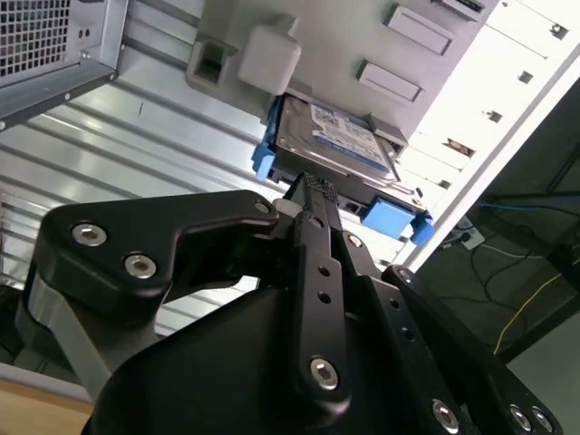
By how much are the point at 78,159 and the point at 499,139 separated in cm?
43.5

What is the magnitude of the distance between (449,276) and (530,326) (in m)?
0.515

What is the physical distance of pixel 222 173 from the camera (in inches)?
15.13

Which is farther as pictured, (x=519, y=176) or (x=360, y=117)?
(x=519, y=176)

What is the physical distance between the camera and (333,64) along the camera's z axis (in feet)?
1.027

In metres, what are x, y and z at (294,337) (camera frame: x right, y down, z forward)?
(0.001, 0.024, 0.071)

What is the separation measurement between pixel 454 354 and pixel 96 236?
9.6cm

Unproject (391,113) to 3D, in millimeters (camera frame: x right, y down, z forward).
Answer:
(96, -94, 333)

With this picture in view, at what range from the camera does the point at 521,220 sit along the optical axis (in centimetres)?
130.6

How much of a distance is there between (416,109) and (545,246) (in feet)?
4.402

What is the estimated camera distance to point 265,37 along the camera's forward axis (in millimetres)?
181

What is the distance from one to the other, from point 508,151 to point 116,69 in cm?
38.6

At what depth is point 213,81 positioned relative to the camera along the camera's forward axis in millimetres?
295

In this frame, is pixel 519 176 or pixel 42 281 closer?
pixel 42 281

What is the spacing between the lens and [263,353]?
0.073 meters

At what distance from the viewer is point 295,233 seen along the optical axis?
0.378ft

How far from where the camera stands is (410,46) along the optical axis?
0.988ft

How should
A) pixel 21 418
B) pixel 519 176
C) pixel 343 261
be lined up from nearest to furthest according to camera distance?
pixel 343 261 < pixel 21 418 < pixel 519 176

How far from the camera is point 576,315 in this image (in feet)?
4.913

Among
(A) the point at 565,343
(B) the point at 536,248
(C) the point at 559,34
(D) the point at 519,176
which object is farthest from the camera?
(A) the point at 565,343

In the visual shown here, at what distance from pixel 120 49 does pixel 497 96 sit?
0.345m

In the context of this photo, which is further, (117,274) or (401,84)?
(401,84)

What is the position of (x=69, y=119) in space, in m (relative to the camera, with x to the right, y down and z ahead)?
(-0.221, -0.096, 0.358)
